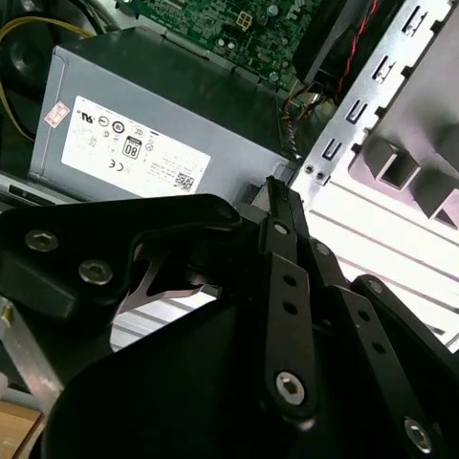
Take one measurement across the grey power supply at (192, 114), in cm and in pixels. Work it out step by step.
True span: about 15.0 cm
Opposite edges: (42, 113), (276, 116)
Apparent span = sqrt((276 - 42)^2 + (116 - 113)^2) = 234 px
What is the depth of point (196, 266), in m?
0.110
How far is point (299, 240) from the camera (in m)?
0.127
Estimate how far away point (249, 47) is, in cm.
31.1
